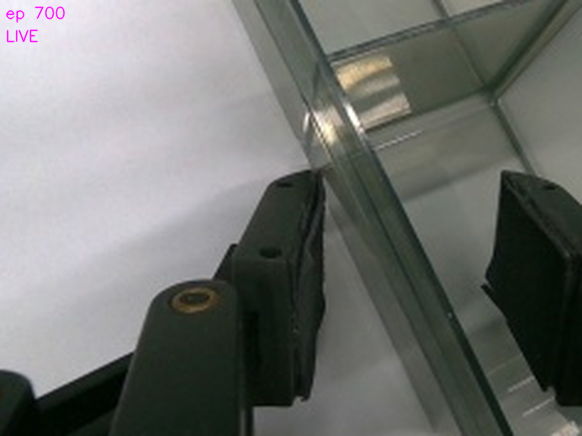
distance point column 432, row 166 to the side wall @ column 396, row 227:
5.2 cm
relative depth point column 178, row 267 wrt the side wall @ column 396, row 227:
4.0 cm
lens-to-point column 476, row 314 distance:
10.7 cm
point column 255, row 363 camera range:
6.9 cm
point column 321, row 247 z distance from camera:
9.1 cm
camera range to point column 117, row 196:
11.2 cm
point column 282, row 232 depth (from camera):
7.3 cm
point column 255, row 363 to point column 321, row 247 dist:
2.7 cm
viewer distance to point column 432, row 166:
11.5 cm
